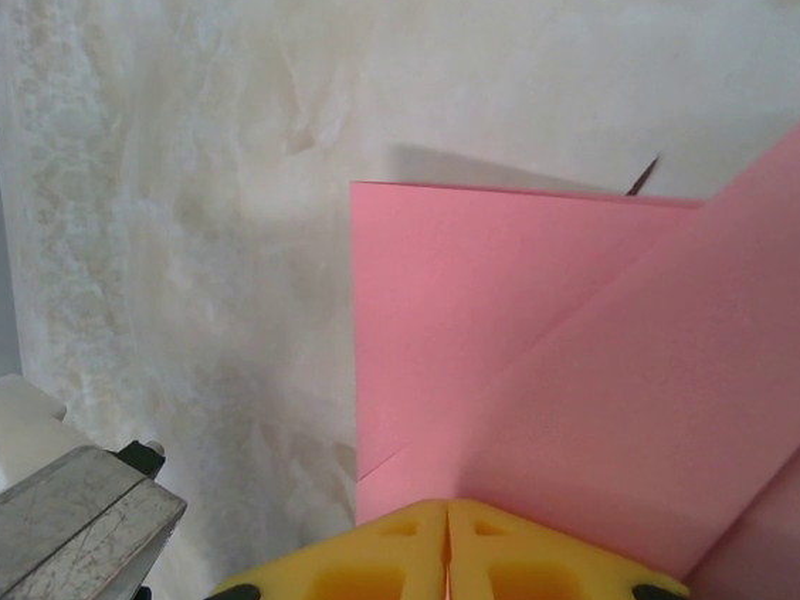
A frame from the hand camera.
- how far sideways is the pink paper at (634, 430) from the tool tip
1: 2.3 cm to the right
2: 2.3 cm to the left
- 1
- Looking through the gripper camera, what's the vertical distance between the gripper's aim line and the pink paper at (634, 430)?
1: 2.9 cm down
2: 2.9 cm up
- 2
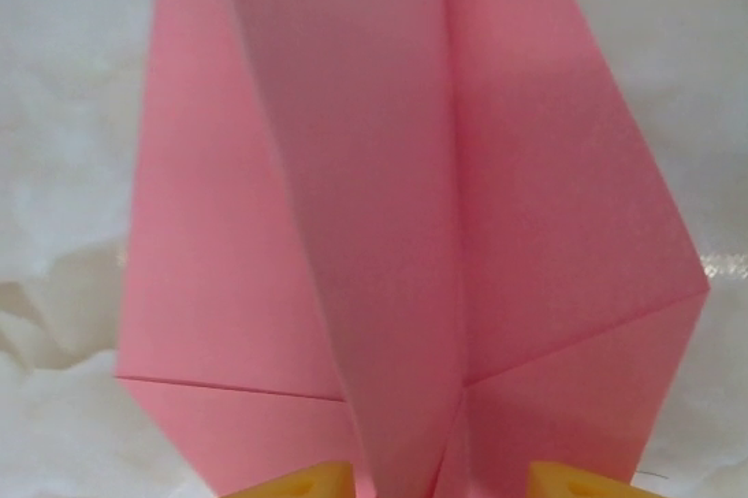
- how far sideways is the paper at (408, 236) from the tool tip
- 0.6 cm to the left
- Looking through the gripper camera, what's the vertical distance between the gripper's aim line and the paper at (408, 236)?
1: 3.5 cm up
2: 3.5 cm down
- 1
